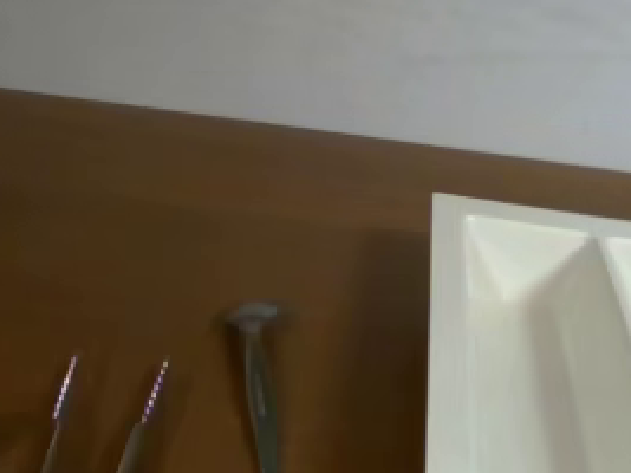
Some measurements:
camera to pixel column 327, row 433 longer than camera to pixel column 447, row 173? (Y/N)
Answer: N
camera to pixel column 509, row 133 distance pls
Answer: 0.60m
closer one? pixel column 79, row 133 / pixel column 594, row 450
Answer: pixel column 594, row 450
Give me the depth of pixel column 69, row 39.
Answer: 0.61m
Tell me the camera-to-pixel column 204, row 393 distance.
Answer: 0.35m
